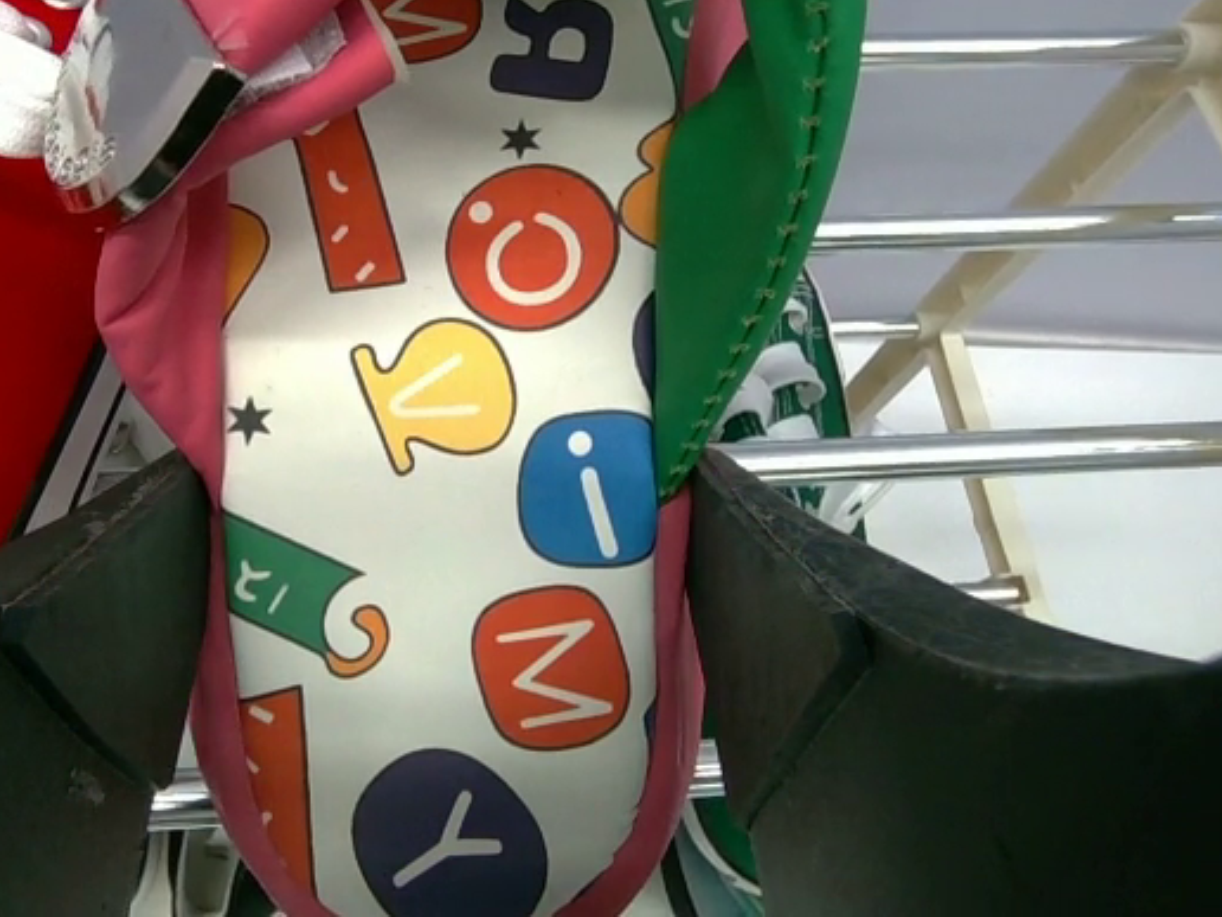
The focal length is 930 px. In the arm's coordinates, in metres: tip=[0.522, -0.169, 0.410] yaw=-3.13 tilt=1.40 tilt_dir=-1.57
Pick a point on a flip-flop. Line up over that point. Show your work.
Flip-flop: at (436, 396)
Going straight down, the gripper lands at: (451, 462)
Gap right in the image ~ -0.003 m
Gap up in the image ~ -0.003 m
Image right, in the arm's axes = (cos(yaw), sin(yaw)) = (cos(-3.13), sin(-3.13)) = (-1.000, -0.012)
Image up, in the arm's axes = (-sin(yaw), cos(yaw)) = (0.012, -1.000)
Move = gap right * image right + gap up * image up = -0.003 * (-1.000, -0.012) + (-0.003) * (0.012, -1.000) = (0.003, 0.003) m
Goal = tip + move = (0.522, -0.169) + (0.003, 0.003) = (0.525, -0.166) m
Length of the move = sqrt(0.003**2 + 0.003**2) = 0.004 m
Lined up to begin with (within 0.02 m)? 0.004 < 0.02, so yes
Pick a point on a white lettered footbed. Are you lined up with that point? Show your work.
White lettered footbed: at (441, 479)
Going straight down, the gripper lands at: (451, 462)
Gap right in the image ~ -0.002 m
Gap up in the image ~ -0.012 m
Image right, in the arm's axes = (cos(yaw), sin(yaw)) = (cos(-3.13), sin(-3.13)) = (-1.000, -0.012)
Image up, in the arm's axes = (-sin(yaw), cos(yaw)) = (0.012, -1.000)
Move = gap right * image right + gap up * image up = -0.002 * (-1.000, -0.012) + (-0.012) * (0.012, -1.000) = (0.002, 0.012) m
Goal = tip + move = (0.522, -0.169) + (0.002, 0.012) = (0.524, -0.157) m
Length of the move = sqrt(0.002**2 + 0.012**2) = 0.012 m
Lined up (within 0.02 m)? 0.012 < 0.02, so yes
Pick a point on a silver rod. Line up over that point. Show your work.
Silver rod: at (1161, 219)
Going straight down, the gripper lands at: (451, 462)
Gap right in the image ~ 0.172 m
Gap up in the image ~ 0.080 m
Image right, in the arm's axes = (cos(yaw), sin(yaw)) = (cos(-3.13), sin(-3.13)) = (-1.000, -0.012)
Image up, in the arm's axes = (-sin(yaw), cos(yaw)) = (0.012, -1.000)
Move = gap right * image right + gap up * image up = 0.172 * (-1.000, -0.012) + 0.080 * (0.012, -1.000) = (-0.171, -0.082) m
Goal = tip + move = (0.522, -0.169) + (-0.171, -0.082) = (0.351, -0.251) m
Length of the move = sqrt((-0.171)**2 + (-0.082)**2) = 0.190 m
Lined up to begin with (within 0.02 m)? 0.190 >= 0.02, so no
